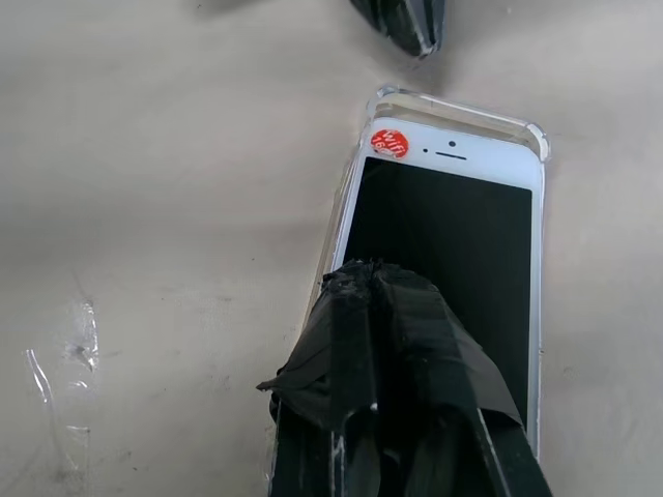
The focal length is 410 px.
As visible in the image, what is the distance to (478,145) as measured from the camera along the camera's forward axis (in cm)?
12.3

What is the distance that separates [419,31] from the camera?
11.9 cm

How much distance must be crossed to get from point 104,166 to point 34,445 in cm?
7.6

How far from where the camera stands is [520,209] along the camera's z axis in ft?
0.38

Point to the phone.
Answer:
(445, 233)

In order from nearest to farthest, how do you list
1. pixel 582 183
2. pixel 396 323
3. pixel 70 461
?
pixel 396 323 → pixel 70 461 → pixel 582 183

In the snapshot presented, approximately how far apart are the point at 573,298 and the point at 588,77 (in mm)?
80

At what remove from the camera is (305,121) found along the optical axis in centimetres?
12.8

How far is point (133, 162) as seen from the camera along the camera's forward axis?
0.400 feet

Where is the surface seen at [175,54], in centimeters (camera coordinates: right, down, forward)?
(-5.0, -6.4, 13.3)

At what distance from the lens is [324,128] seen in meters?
0.13

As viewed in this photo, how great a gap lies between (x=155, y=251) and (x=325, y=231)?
0.05m

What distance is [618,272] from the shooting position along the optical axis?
0.387 feet

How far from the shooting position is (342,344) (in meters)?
0.06

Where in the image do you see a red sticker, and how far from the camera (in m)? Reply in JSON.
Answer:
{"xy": [388, 141], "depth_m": 0.120}

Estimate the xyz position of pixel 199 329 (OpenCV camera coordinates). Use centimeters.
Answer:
(-3.4, 2.2, 10.8)

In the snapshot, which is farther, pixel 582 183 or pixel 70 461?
pixel 582 183

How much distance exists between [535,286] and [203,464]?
96mm

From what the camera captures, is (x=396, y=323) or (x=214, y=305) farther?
(x=214, y=305)
